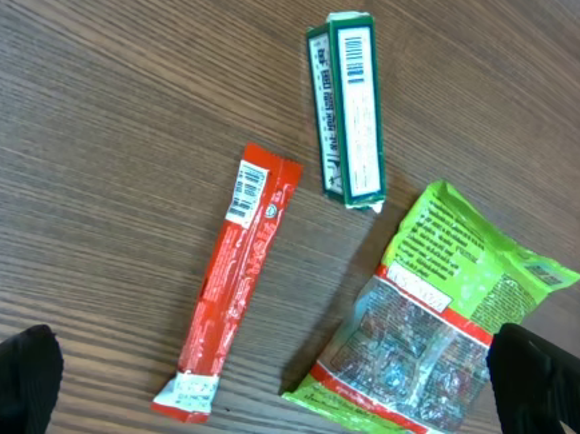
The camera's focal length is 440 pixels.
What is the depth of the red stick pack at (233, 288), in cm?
24.8
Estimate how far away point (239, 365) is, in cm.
25.5
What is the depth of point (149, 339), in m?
0.232
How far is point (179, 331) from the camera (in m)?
0.238
